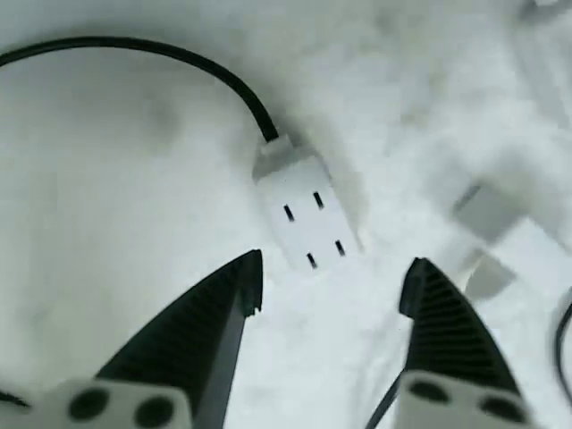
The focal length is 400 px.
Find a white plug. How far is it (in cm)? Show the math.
Pixel: (302, 207)
Endpoints: (274, 140), (328, 267)
Size in pixels = √((328 − 274)² + (267 − 140)²) = 138 px
Physical size ≈ 5.7 cm
Depth = focal length × physical size / size in pixels = 400 × 5.7 / 138 = 16.5 cm
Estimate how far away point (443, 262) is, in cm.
18.4
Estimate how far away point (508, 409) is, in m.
0.071
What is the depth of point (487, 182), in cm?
17.2
